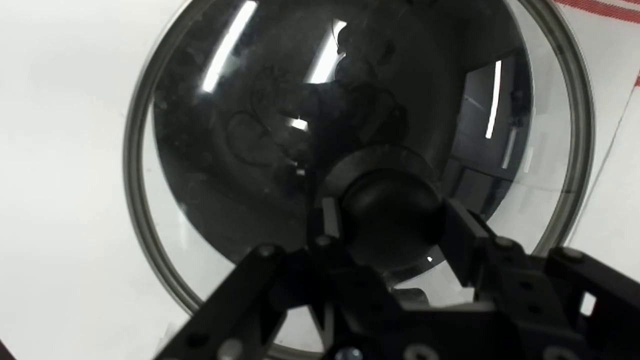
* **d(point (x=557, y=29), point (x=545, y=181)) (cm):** 23
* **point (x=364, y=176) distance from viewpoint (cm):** 16
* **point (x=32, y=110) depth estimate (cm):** 34
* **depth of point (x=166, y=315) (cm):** 40
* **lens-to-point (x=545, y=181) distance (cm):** 37
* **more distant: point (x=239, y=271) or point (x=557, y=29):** point (x=557, y=29)
